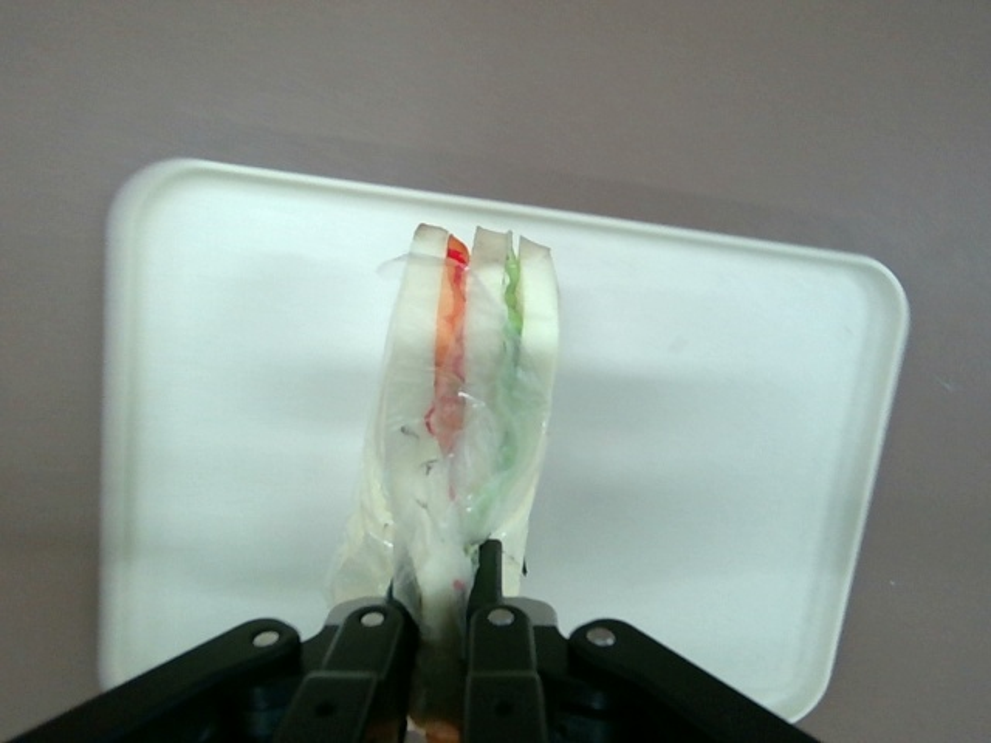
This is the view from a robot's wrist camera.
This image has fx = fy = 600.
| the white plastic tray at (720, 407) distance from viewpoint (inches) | 12.4 |
